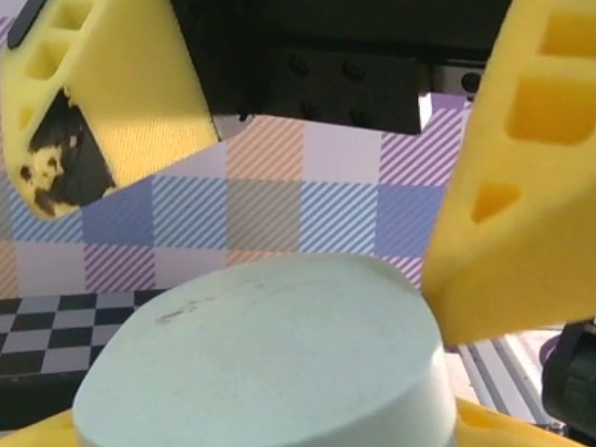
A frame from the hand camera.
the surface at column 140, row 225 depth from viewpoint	0.715 m.
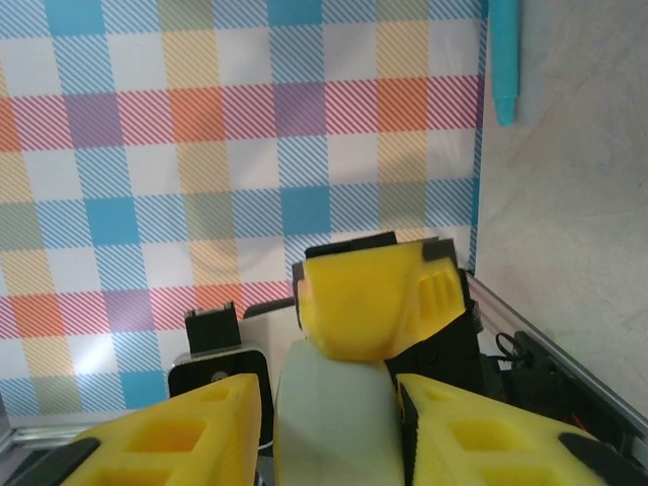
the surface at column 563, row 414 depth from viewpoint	0.436 m.
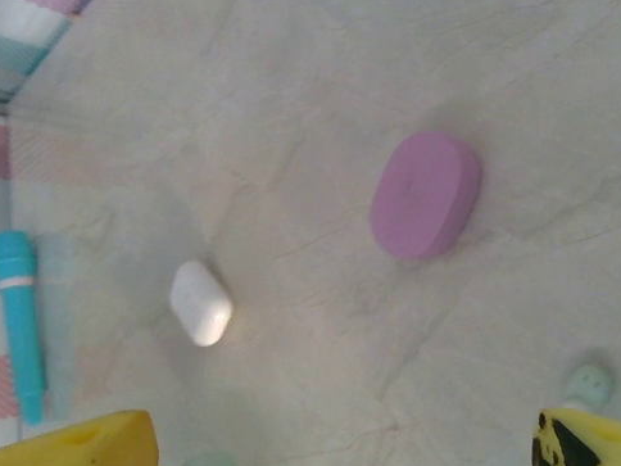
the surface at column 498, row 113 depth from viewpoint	0.223 m.
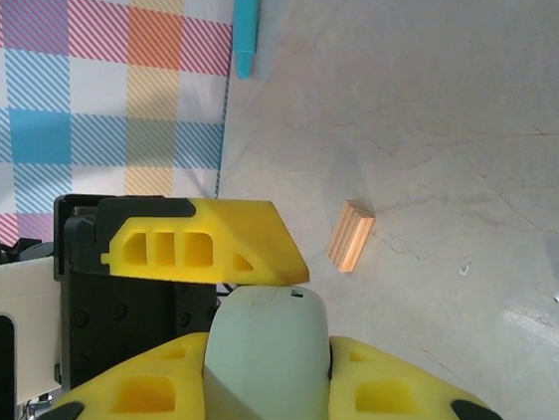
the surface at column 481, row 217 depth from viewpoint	0.245 m.
